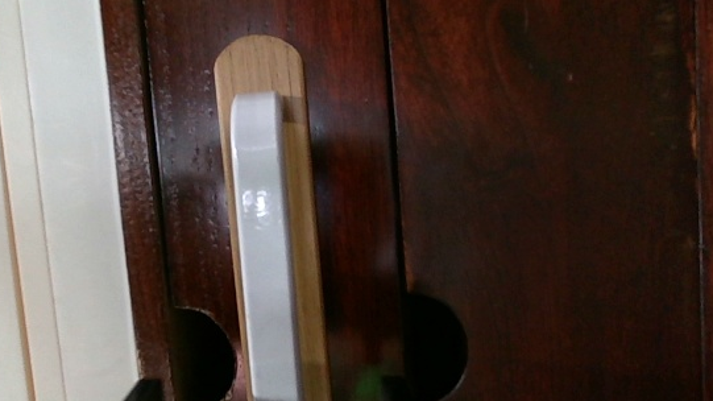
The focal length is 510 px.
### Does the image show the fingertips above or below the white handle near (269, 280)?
below

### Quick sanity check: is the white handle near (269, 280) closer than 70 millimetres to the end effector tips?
yes

